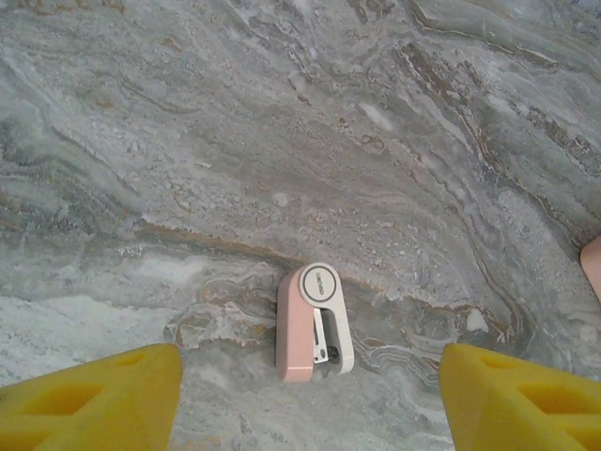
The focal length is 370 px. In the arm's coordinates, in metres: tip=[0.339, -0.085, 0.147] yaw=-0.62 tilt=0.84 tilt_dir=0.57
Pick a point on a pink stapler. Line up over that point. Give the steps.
Pink stapler: pixel (315, 320)
Where the gripper would land: (221, 355)
Error right in the image ≈ 0.047 m
Error up in the image ≈ 0.019 m
Image right, in the arm's axes = (cos(yaw), sin(yaw)) = (cos(-0.62), sin(-0.62)) = (0.814, -0.581)
Image up, in the arm's axes = (-sin(yaw), cos(yaw)) = (0.581, 0.814)
Move = error right · image right + error up · image up = 0.047 · (0.814, -0.581) + 0.019 · (0.581, 0.814) = (0.049, -0.012) m
Target = tip + move = (0.339, -0.085) + (0.049, -0.012) = (0.388, -0.097) m
Length of the move = √(0.049² + (-0.012)²) = 0.050 m
Lined up before the move (within 0.02 m)? 0.050 ≥ 0.02, so no
